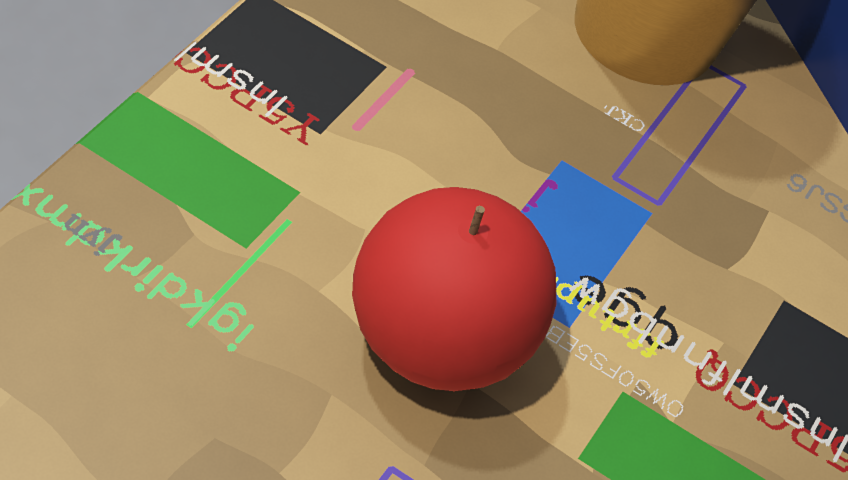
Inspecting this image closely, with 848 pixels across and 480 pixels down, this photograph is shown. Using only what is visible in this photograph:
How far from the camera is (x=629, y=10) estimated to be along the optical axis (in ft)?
1.724

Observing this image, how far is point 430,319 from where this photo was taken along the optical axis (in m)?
0.419

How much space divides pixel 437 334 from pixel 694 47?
0.174 metres

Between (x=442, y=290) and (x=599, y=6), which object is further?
(x=599, y=6)

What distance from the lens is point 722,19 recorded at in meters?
0.524

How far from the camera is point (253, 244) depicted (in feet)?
1.571

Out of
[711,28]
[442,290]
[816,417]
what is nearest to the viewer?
[442,290]

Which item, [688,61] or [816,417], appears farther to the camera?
[688,61]

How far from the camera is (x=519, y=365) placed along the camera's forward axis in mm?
438

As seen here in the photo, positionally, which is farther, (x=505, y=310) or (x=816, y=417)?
(x=816, y=417)

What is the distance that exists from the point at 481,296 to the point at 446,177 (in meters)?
0.098

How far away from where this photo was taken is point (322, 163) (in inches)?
19.83

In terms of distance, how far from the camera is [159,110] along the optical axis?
50.5 cm

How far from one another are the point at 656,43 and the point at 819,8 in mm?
71

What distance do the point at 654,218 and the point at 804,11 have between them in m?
0.115

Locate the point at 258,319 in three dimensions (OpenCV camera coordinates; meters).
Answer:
(-0.050, 0.024, 0.462)

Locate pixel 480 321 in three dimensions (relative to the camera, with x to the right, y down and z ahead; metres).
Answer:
(0.016, 0.022, 0.419)

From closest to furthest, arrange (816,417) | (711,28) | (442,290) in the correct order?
(442,290) < (816,417) < (711,28)

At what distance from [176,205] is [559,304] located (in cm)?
12.6

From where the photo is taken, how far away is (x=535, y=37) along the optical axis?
558 mm

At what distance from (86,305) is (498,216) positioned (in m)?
0.127

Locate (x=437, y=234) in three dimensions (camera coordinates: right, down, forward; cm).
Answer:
(0.4, -0.2, 42.4)

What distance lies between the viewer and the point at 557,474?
17.60 inches
